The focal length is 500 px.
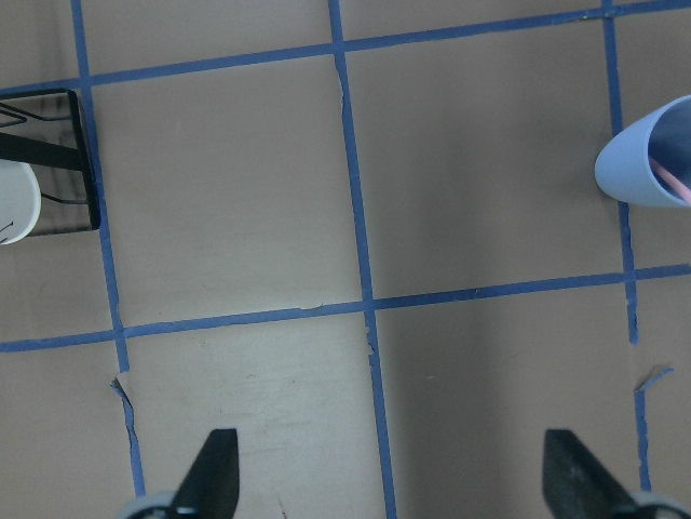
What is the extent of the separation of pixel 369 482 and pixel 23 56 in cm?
52.1

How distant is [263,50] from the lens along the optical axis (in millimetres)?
462

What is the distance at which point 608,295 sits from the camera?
1.515 ft

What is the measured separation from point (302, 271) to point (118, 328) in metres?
0.187

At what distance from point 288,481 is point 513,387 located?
232mm

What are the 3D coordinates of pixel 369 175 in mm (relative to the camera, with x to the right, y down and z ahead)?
(20, -80, 465)

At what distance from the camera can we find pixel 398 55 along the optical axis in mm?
458

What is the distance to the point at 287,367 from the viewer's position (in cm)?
47.7

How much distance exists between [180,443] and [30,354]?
170mm

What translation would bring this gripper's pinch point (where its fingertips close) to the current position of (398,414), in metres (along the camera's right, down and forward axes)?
(0.036, 0.088, 0.315)

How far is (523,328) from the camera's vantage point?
18.37 inches

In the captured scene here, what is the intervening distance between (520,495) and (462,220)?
0.876 feet

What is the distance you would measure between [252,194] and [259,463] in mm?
258

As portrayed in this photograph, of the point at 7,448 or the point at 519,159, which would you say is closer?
the point at 519,159

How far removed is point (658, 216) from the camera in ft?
1.498

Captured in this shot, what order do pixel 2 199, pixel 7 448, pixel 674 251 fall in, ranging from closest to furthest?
pixel 2 199 → pixel 674 251 → pixel 7 448

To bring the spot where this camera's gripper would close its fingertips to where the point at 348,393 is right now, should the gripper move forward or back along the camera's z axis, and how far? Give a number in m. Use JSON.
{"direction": "forward", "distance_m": 0.316}

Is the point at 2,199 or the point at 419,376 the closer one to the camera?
the point at 2,199

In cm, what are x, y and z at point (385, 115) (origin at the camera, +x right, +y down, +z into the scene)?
(3.5, -13.5, 46.1)

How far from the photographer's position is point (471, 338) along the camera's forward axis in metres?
0.469

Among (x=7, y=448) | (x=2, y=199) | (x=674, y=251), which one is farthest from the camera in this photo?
(x=7, y=448)

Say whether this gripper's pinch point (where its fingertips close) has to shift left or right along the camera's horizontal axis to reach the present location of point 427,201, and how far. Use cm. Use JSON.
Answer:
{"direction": "right", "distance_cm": 6.0}

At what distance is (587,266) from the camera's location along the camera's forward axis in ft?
1.514

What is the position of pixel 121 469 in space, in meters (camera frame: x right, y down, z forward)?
(-0.222, 0.203, 0.488)

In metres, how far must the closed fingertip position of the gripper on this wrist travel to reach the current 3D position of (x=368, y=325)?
0.312

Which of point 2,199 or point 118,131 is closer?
point 2,199

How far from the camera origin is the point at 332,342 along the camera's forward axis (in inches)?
18.67
